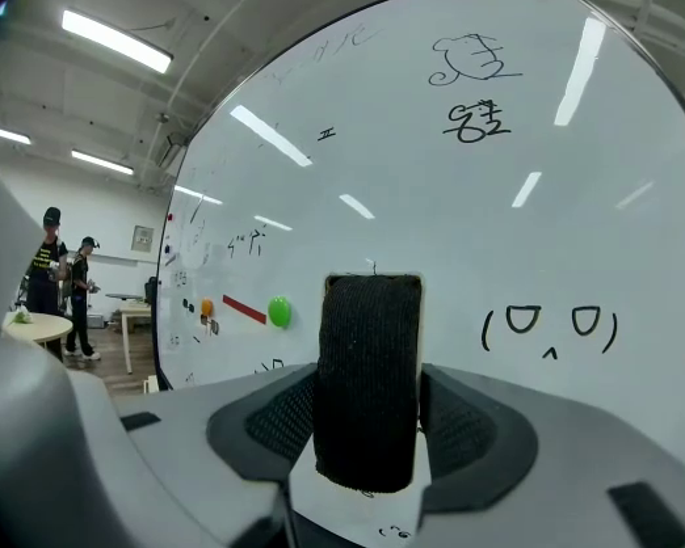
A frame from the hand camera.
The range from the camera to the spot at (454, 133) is 4.6 inches.
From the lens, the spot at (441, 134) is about 4.8 inches away.
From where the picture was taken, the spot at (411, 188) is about 5.3 inches away.
